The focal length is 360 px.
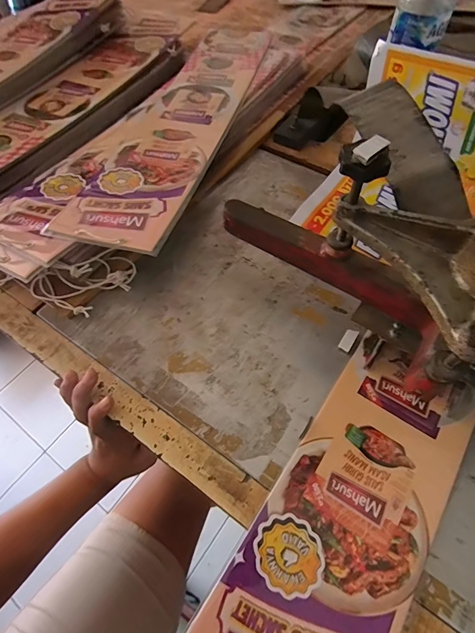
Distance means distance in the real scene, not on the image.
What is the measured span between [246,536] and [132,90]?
0.659 m

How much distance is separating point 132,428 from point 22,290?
8.98 inches

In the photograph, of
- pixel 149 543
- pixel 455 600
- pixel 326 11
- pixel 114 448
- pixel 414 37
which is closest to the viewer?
pixel 455 600

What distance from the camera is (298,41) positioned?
69.5 centimetres

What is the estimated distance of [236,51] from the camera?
0.640 meters

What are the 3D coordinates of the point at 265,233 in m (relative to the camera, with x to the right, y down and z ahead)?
(0.029, -0.086, 0.370)

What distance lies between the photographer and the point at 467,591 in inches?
10.73

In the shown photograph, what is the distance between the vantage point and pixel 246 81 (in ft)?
1.909

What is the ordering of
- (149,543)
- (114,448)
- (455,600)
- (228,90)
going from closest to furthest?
1. (455,600)
2. (114,448)
3. (149,543)
4. (228,90)

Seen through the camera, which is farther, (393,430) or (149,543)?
(149,543)

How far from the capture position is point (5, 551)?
392 mm

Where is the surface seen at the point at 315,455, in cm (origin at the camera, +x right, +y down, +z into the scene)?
(7.0, 12.5, 32.2)

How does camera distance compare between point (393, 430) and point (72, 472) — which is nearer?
point (393, 430)

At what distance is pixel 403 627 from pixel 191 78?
0.742m

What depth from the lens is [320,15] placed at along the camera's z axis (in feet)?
2.530

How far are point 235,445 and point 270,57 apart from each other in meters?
0.643

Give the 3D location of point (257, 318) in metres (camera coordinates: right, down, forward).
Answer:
(0.023, 0.002, 0.402)

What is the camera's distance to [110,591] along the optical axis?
1.549ft

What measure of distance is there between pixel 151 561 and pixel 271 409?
33.1cm

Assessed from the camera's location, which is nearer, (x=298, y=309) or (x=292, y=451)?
(x=292, y=451)

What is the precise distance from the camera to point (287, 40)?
70.1 centimetres

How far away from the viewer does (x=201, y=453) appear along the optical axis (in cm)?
33.2

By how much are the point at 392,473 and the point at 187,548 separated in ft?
1.146
